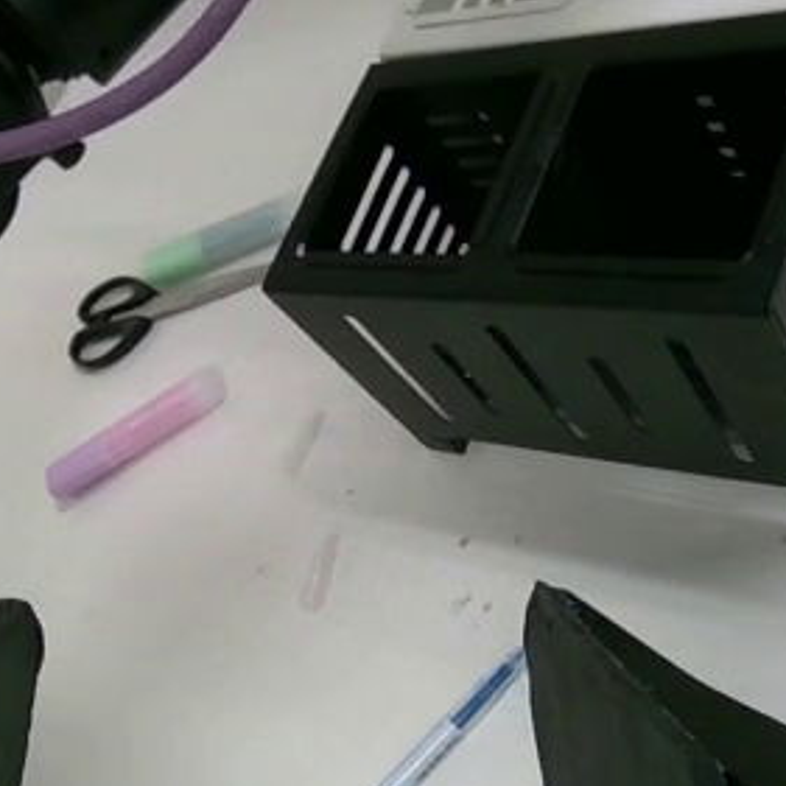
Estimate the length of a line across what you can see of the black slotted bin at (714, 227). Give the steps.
Physical size ≈ 15.0 cm
Edge pixels: (574, 453), (643, 31)
Apparent size = sqrt((643 - 574)^2 + (453 - 31)^2) = 428 px
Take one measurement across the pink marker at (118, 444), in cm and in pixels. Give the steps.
Physical size ≈ 11.8 cm
Edge pixels: (48, 489), (223, 379)
Apparent size = sqrt((223 - 48)^2 + (489 - 379)^2) = 207 px
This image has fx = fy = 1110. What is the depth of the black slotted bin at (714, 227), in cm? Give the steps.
Distance from the camera = focal length * physical size / apparent size = 1110 * 15.0 / 428 = 38.9 cm
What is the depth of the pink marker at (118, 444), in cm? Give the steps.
Distance from the camera = focal length * physical size / apparent size = 1110 * 11.8 / 207 = 63.3 cm
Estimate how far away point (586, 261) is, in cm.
32.1
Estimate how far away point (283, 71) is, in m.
0.708
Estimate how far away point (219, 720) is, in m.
0.496
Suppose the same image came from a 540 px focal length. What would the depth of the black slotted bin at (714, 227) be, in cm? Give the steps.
Distance from the camera = focal length * physical size / apparent size = 540 * 15.0 / 428 = 18.9 cm
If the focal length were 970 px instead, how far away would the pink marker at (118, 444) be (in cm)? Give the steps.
Distance from the camera = focal length * physical size / apparent size = 970 * 11.8 / 207 = 55.3 cm
